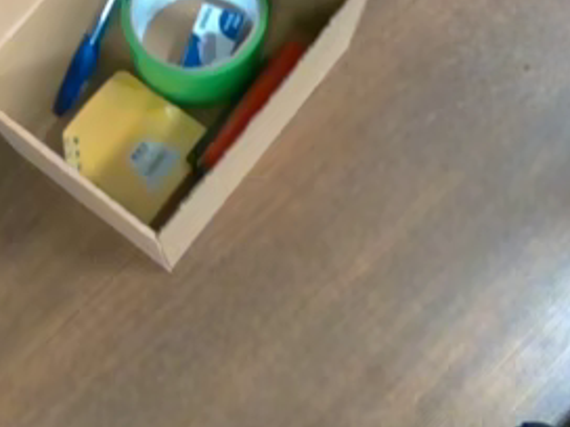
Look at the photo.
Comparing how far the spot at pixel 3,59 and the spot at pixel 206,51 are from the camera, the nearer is the spot at pixel 3,59.
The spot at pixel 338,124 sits 45.5cm from the camera.
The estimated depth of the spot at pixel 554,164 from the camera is 46.3cm.
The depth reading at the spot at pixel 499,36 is 47.9cm.
